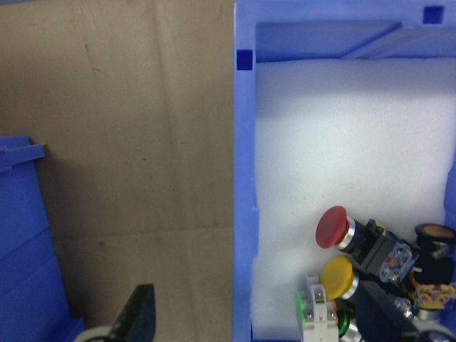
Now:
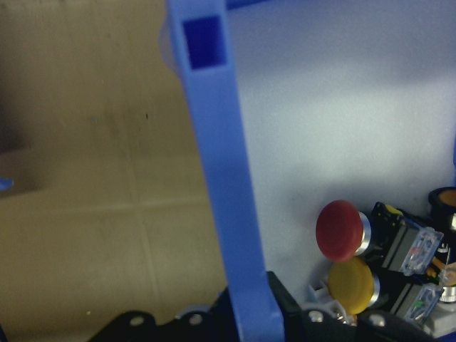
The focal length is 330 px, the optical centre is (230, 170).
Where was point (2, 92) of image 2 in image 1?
[91, 320]
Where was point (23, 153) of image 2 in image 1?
out of view
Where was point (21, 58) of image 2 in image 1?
[113, 291]
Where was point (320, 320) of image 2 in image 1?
on the gripper
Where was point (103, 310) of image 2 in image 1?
out of view
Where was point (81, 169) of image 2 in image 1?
out of view
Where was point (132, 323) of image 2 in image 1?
on the gripper
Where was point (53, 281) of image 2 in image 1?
out of view
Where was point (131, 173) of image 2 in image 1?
out of view
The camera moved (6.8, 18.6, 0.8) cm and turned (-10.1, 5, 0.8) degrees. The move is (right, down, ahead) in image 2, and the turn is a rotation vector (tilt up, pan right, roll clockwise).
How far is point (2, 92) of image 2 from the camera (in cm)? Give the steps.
In image 1: (91, 320)
Lens distortion: small
Without the rotation = (91, 320) rotated by (10.1, -5, -0.8) degrees = (67, 261)
Parallax in y = 261 - 92 = 169 px
Pixels from centre = 261 - 170 = 91 px
Depth = (focal length * move down - pixels from centre * move ahead) / parallax = (330 * 18.6 - 91 * 0.8) / 169 = (6138 - 72.8) / 169 = 6065.2 / 169 = 35.9 cm
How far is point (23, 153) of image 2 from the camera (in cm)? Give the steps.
In image 1: out of view, so can't triangulate
Depth ≈ 38.4 cm
